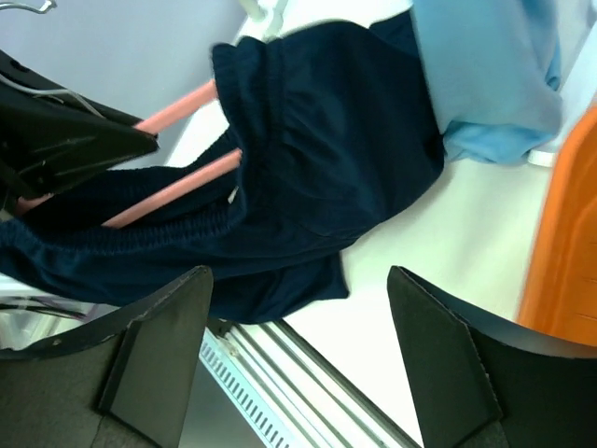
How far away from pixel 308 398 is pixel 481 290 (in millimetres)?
243

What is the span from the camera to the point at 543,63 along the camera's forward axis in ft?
0.974

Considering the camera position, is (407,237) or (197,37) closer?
(407,237)

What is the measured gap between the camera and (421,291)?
0.367ft

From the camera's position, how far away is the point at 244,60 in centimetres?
21.7

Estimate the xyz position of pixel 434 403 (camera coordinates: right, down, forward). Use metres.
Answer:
(0.037, 0.049, 0.100)

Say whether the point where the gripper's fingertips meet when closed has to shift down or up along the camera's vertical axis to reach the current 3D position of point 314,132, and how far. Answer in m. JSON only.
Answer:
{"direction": "up", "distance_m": 0.083}

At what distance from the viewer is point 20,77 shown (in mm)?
202

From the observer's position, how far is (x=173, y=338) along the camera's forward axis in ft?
0.346

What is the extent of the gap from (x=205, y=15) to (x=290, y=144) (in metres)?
0.596

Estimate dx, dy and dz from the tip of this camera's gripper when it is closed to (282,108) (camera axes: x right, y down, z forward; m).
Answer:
(-0.011, -0.095, 0.082)

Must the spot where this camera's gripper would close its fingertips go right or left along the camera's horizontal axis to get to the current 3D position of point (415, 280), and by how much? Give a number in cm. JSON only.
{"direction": "right", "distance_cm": 4.0}

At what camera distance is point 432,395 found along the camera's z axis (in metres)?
0.101

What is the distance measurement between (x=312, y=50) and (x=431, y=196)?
26.7 centimetres

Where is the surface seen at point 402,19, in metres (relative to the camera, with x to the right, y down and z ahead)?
(0.133, -0.278, 0.482)

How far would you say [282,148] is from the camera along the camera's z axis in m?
0.250

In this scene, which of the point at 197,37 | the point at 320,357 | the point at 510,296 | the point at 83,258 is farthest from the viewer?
the point at 197,37

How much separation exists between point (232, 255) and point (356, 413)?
0.252 m

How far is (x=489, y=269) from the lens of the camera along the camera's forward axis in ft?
1.242

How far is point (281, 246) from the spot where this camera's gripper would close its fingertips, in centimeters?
16.8

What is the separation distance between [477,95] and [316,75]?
0.151 m

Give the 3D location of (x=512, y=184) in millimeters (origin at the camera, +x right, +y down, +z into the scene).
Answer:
(224, -46, 386)

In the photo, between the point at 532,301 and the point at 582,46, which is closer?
the point at 532,301

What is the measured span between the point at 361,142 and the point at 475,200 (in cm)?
21.1

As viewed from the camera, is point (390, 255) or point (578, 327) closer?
point (578, 327)

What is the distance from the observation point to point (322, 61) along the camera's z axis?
0.726 feet

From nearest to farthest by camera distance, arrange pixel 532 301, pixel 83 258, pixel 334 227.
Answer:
pixel 532 301 → pixel 83 258 → pixel 334 227
